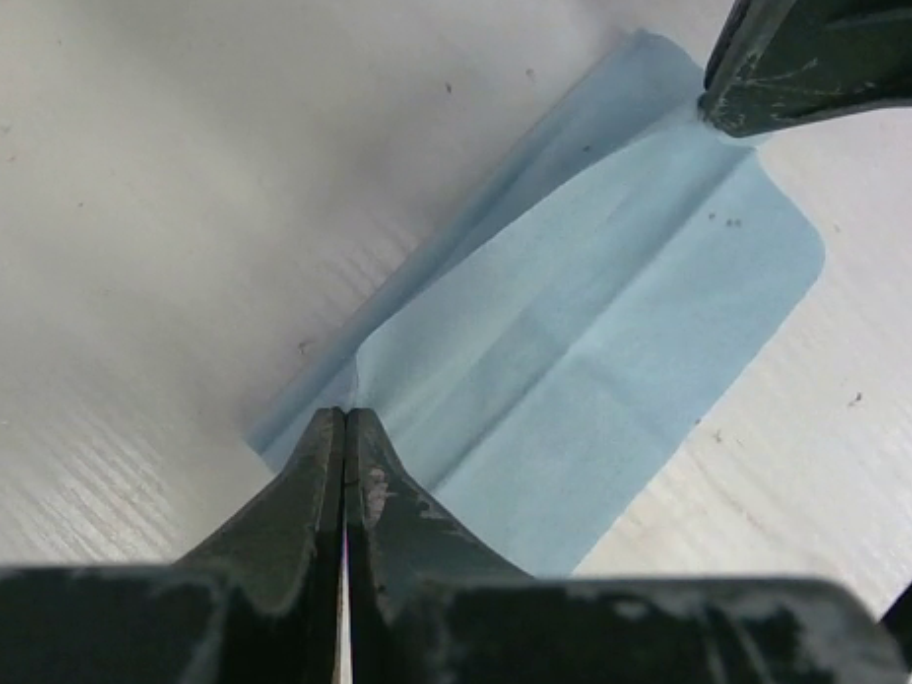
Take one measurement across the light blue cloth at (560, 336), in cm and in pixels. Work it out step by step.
True span ≈ 7.7 cm
Opposite edges: (445, 228), (677, 445)
Span in pixels = √((677 − 445)² + (445 − 228)²) = 318 px
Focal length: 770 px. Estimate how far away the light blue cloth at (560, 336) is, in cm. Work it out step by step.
Distance from the camera = focal length × true span / span in pixels = 770 × 7.7 / 318 = 18.6 cm
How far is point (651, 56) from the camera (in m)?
0.188
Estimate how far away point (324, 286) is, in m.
0.176
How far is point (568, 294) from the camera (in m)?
0.183
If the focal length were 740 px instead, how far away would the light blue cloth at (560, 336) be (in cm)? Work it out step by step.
Distance from the camera = focal length × true span / span in pixels = 740 × 7.7 / 318 = 17.9 cm
